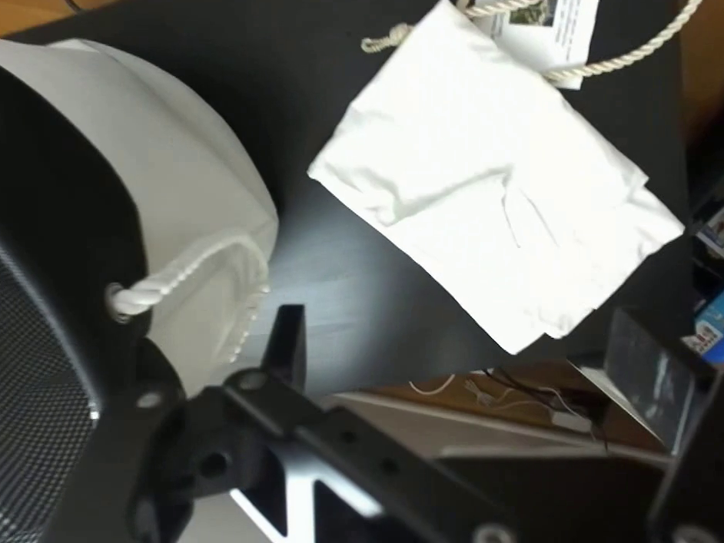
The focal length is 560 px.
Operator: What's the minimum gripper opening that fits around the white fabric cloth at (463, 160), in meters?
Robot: I'd estimate 0.242m.
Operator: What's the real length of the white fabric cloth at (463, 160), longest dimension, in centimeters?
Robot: 38.2cm.
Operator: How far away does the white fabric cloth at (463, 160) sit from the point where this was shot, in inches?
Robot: Roughly 25.5in from the viewpoint.
